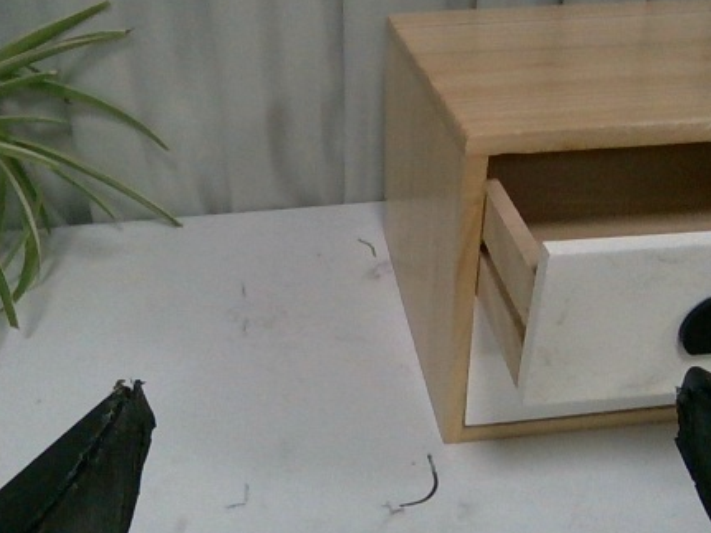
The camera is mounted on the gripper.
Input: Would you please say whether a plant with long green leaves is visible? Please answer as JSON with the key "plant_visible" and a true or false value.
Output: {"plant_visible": true}
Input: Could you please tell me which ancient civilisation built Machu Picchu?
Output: The Inca
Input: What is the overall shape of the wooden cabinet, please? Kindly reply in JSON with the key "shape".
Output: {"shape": "box"}
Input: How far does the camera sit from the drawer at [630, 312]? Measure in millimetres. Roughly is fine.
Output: around 265 mm
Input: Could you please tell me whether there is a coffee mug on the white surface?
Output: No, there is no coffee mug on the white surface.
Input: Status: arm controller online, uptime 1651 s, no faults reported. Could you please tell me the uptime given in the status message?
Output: The reported uptime is 1651 s.
